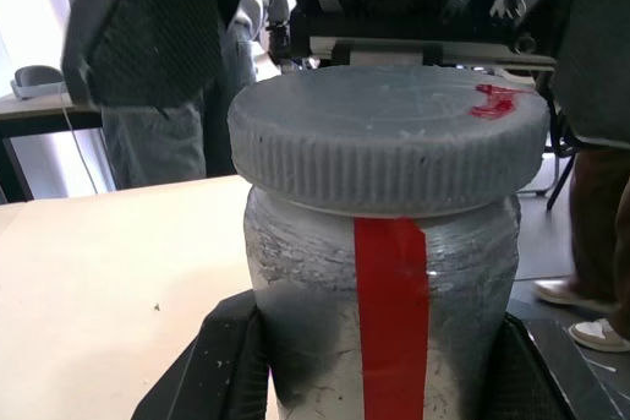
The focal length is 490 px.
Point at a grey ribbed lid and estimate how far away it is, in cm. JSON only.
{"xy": [401, 140], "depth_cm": 5.7}
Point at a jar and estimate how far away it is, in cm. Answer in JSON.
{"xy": [385, 173], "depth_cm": 5.8}
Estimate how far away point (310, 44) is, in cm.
11.7
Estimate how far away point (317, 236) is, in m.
0.065
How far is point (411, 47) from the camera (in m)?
0.115
